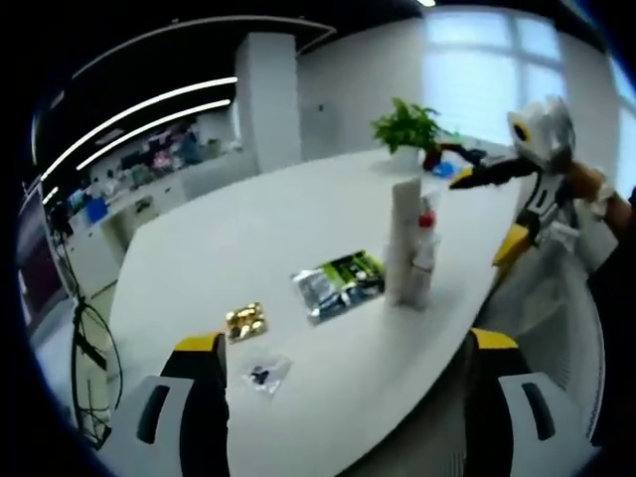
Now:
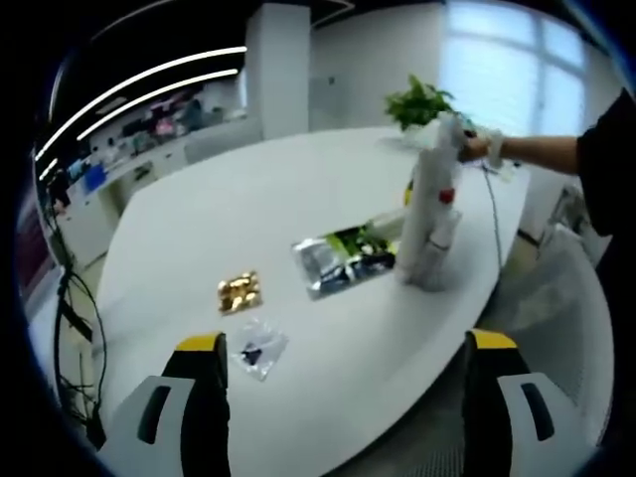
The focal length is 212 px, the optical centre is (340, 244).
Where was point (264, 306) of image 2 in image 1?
[269, 333]
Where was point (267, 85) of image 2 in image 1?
[259, 117]
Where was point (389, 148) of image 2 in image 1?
[379, 172]
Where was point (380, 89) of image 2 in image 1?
[367, 113]
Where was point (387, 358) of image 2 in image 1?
[382, 372]
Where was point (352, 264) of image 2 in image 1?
[347, 290]
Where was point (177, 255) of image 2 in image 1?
[185, 289]
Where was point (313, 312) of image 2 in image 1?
[314, 336]
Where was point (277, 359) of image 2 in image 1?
[283, 378]
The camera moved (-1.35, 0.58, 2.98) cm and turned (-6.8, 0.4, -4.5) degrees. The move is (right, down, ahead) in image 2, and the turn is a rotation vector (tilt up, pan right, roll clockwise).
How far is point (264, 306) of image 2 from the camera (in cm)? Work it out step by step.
Same point in image 1: (269, 333)
Lens distortion: too large to triangulate
Depth by eye ≈ 25.5 cm
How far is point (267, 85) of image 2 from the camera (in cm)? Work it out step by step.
Same point in image 1: (259, 117)
Lens distortion: too large to triangulate
Depth by eye ≈ 190.8 cm
